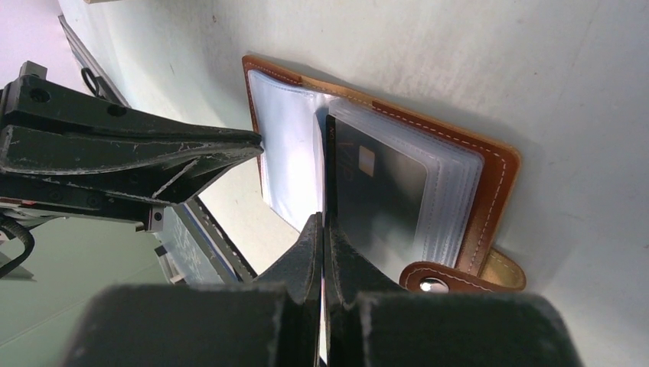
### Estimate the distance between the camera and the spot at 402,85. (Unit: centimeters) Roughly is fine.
about 12 centimeters

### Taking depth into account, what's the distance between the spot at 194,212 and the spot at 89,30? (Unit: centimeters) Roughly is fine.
about 34 centimeters

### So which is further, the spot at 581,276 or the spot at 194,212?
the spot at 194,212

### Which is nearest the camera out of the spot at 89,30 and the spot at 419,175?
the spot at 419,175

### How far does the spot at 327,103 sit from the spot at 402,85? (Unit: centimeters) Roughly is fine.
about 4 centimeters

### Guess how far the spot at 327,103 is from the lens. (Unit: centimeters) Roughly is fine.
about 15 centimeters

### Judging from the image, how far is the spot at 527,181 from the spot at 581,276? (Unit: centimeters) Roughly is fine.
about 3 centimeters

